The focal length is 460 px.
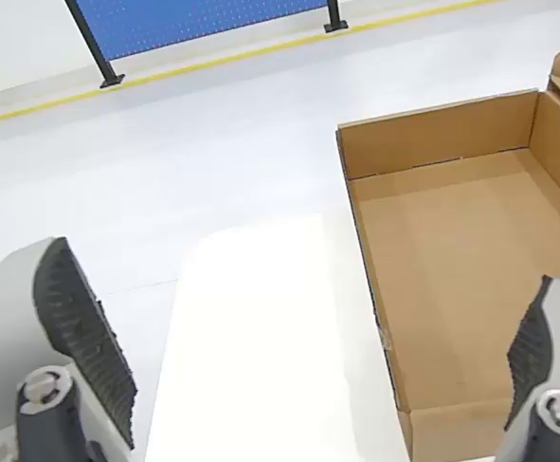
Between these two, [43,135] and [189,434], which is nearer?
[189,434]

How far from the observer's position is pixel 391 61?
2.239 metres

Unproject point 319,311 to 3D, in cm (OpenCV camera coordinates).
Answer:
(3.3, 6.7, 37.6)

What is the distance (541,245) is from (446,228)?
0.267 ft

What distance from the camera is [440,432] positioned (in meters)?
0.243

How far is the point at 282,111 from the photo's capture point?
211.2 centimetres

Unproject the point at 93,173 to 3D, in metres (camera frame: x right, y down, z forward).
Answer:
(-0.832, -0.257, 2.070)

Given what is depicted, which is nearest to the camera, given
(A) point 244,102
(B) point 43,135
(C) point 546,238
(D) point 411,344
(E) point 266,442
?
(E) point 266,442

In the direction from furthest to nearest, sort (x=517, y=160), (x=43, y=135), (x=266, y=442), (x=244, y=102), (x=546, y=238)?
(x=43, y=135) → (x=244, y=102) → (x=517, y=160) → (x=546, y=238) → (x=266, y=442)

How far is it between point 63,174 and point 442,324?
2.138m

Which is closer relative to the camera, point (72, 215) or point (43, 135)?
point (72, 215)

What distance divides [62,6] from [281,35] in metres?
1.241

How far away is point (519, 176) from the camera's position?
451 mm

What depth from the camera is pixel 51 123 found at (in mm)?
2569

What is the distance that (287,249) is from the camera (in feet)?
1.445

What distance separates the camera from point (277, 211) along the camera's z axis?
1596mm

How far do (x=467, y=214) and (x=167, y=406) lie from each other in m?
0.314

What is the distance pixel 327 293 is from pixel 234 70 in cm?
238.4

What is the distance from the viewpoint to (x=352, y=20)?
2.730 metres

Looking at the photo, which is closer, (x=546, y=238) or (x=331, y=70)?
(x=546, y=238)

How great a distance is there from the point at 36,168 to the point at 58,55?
36.89 inches

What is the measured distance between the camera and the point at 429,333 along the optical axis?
333mm

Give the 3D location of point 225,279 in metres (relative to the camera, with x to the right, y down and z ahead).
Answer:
(-0.050, 0.045, 0.426)
